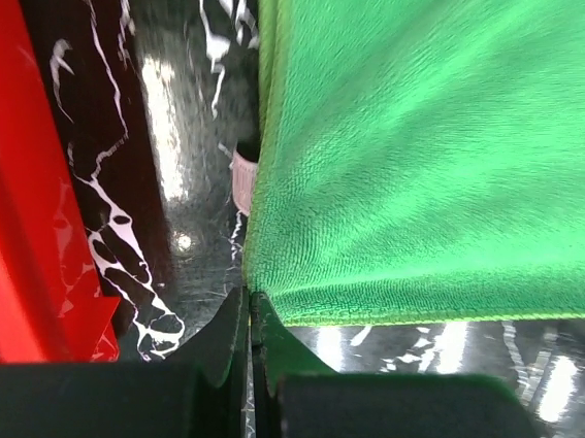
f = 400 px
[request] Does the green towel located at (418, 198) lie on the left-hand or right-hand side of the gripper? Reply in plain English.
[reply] To grasp the green towel, the jaws have to slide right.
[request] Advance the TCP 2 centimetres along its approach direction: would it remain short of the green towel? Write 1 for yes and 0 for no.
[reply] 1
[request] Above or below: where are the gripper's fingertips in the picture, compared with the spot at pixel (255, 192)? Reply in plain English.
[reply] The gripper's fingertips appear below the spot at pixel (255, 192) in the picture.
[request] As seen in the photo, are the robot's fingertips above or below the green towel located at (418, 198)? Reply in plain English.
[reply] The robot's fingertips appear below the green towel located at (418, 198) in the photo.
